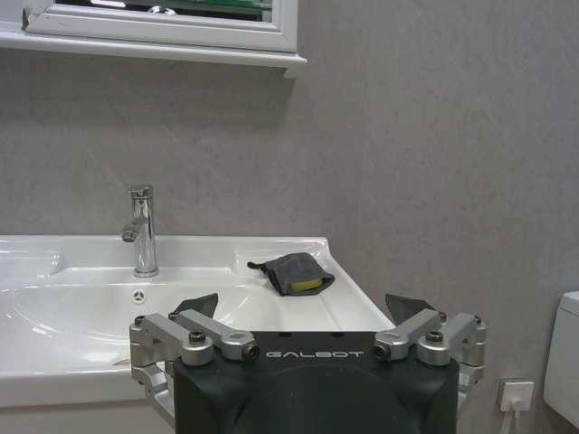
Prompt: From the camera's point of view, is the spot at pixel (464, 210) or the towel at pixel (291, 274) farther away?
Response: the spot at pixel (464, 210)

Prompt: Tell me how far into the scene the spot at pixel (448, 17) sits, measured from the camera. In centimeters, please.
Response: around 81.1 cm

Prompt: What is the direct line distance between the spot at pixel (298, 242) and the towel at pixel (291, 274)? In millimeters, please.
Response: around 162 mm

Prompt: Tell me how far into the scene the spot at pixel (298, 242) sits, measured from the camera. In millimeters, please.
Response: around 826 mm

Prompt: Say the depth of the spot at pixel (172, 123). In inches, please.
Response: around 30.4 in

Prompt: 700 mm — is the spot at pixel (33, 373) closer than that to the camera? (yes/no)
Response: yes

